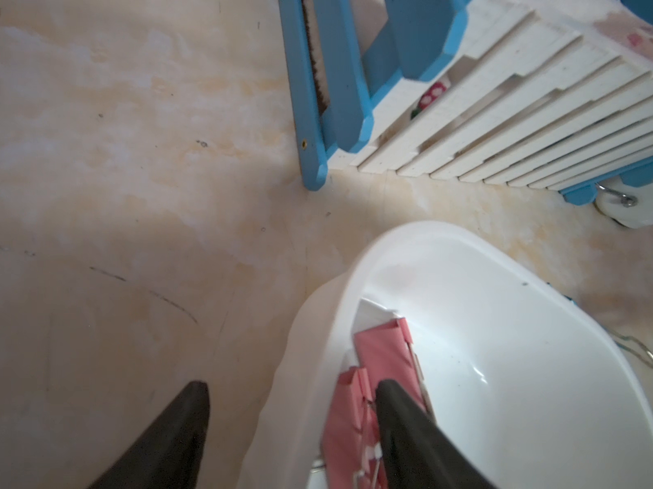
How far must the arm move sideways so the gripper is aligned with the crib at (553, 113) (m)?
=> right: 0.141
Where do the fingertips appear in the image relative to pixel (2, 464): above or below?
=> above
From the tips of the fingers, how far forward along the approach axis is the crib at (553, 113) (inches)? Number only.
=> 3.8
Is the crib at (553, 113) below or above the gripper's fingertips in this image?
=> above
